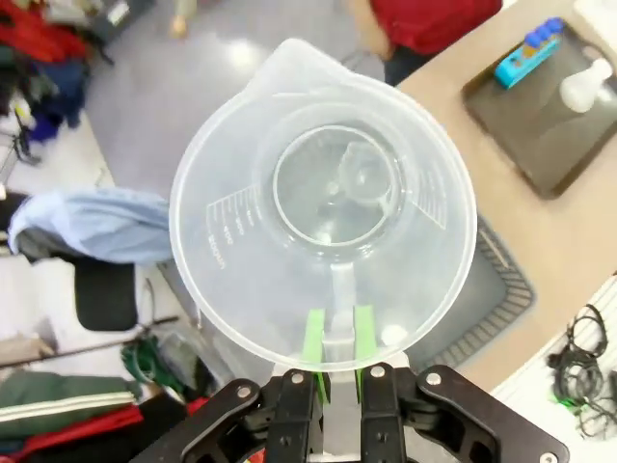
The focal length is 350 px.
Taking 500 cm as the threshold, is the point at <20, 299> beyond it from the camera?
No.
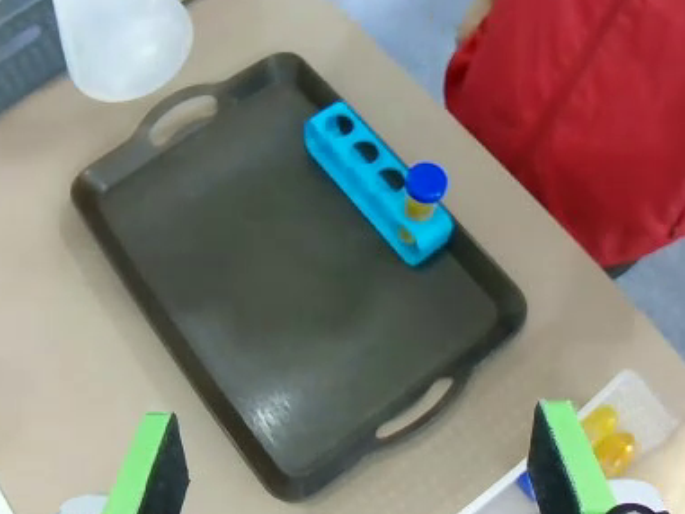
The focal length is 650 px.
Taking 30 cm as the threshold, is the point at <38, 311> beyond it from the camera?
Yes.
